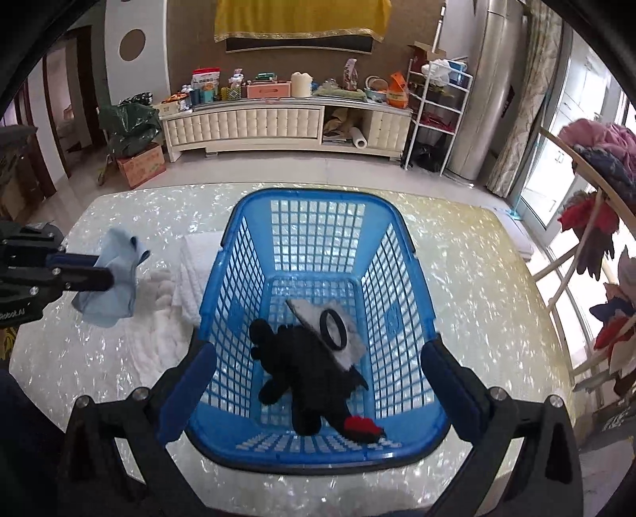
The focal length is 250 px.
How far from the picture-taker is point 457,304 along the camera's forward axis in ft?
1.094

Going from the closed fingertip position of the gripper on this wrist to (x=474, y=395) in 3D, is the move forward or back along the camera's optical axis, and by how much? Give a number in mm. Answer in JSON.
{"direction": "back", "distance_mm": 68}

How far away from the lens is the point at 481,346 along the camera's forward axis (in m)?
0.289

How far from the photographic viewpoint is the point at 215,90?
3.756ft

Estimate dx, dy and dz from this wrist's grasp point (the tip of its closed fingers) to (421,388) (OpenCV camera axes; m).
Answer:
(0.078, 0.054, 0.034)

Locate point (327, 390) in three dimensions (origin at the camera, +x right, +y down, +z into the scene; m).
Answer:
(0.007, 0.097, 0.185)

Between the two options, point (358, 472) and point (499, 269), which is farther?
point (499, 269)

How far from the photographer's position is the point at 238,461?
0.101 meters

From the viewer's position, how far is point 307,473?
103 millimetres

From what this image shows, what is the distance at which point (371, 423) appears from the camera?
0.508 feet

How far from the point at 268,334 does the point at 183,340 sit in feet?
0.464

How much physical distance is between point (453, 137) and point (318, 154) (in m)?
0.960

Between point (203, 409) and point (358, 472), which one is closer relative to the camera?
point (358, 472)

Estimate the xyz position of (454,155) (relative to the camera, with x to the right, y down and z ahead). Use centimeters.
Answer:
(99.1, -85.5, 144.3)

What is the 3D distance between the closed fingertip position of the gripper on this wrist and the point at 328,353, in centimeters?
10.5

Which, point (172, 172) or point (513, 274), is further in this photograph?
point (172, 172)

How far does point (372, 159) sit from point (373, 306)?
1.538 metres

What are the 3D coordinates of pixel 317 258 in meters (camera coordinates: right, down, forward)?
(-0.002, -0.018, 0.326)

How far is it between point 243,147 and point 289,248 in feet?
4.782

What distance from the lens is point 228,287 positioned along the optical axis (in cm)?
20.0

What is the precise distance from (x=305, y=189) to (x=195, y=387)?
234 millimetres

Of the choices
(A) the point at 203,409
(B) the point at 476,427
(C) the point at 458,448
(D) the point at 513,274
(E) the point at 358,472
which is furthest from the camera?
(D) the point at 513,274

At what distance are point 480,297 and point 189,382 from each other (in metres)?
0.420

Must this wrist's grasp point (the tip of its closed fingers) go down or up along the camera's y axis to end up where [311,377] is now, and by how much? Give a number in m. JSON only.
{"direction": "down", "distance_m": 0.052}

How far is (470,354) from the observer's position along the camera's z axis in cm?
28.2

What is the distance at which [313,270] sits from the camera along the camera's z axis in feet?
1.110

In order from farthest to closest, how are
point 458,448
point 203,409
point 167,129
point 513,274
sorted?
point 167,129
point 513,274
point 458,448
point 203,409
